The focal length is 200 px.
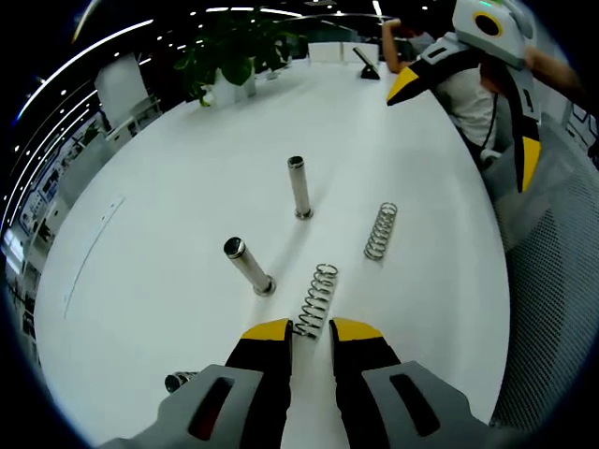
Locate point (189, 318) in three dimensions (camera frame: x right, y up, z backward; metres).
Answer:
(-0.098, -0.076, -0.131)

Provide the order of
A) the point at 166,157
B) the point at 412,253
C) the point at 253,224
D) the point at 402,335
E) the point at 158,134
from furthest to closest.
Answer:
the point at 158,134 → the point at 166,157 → the point at 253,224 → the point at 412,253 → the point at 402,335

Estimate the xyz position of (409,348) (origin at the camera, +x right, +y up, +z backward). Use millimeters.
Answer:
(70, -83, -105)

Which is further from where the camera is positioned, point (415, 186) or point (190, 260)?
point (415, 186)

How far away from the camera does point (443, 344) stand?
10.0 cm

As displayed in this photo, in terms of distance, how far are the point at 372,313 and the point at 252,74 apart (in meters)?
0.65

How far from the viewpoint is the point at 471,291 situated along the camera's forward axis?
0.388 ft

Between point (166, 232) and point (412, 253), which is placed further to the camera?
point (166, 232)

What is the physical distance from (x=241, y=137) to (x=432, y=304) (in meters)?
0.35

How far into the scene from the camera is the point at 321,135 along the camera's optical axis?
276 millimetres

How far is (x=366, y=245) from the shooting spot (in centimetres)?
14.9

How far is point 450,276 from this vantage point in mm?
130

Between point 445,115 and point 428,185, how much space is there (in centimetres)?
32.3

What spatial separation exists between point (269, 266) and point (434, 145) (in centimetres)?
29.5

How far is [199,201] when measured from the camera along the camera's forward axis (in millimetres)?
215

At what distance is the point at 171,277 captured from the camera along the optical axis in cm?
15.5

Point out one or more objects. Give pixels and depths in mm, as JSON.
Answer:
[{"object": "spring", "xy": [317, 296], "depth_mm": 137}]

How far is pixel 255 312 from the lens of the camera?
133 mm
